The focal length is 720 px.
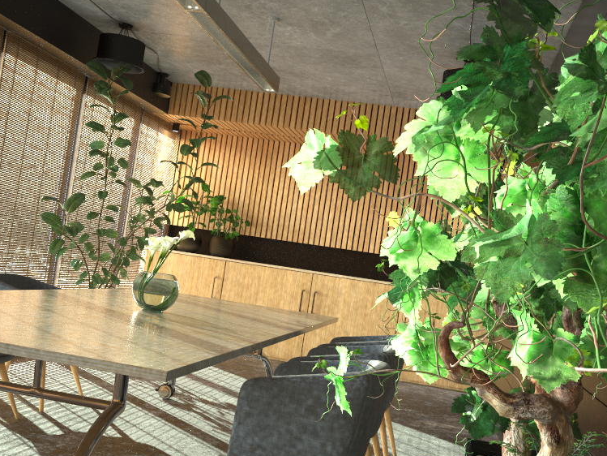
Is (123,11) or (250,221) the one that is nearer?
(123,11)

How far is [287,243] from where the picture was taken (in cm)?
1066

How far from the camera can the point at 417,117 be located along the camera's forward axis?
907 cm

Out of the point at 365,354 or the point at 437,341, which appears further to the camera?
the point at 365,354

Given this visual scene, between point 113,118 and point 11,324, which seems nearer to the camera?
point 11,324

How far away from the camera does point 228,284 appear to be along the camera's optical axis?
32.6 feet

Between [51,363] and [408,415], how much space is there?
3.62m

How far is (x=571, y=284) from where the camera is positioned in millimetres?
811

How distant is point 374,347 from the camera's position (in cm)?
459

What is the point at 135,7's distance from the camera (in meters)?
6.86

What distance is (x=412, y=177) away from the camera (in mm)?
10354

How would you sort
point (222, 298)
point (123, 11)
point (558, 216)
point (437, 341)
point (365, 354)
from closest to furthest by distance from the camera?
1. point (558, 216)
2. point (437, 341)
3. point (365, 354)
4. point (123, 11)
5. point (222, 298)

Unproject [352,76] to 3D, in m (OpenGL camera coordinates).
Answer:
(0.55, 1.68, -8.06)

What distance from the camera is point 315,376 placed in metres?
3.18

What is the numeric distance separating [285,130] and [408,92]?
1919 mm

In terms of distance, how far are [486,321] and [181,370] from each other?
4.45ft

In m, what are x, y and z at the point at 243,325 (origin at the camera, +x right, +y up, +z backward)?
(-0.37, -0.61, -4.49)

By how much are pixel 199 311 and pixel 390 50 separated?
11.0 ft

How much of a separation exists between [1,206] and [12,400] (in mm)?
2490

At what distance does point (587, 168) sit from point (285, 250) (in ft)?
32.4

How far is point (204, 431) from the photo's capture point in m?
5.44

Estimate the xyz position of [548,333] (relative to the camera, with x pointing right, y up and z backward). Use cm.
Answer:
(35, -15, -100)

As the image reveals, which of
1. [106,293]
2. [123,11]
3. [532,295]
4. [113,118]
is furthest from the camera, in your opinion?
[113,118]
